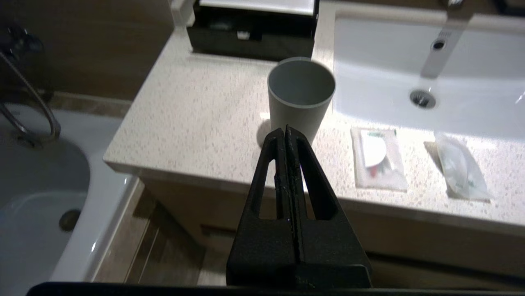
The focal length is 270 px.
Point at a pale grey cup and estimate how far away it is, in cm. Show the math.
Position in the image: (301, 81)
Edge pixels: (267, 84), (326, 108)
Size in pixels = √((326 − 267)² + (108 − 84)²) = 64 px
Physical size ≈ 7.3 cm
Depth = focal length × physical size / size in pixels = 270 × 7.3 / 64 = 30.8 cm
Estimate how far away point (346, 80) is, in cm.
63.0
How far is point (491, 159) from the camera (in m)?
0.365
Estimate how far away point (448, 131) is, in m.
0.570
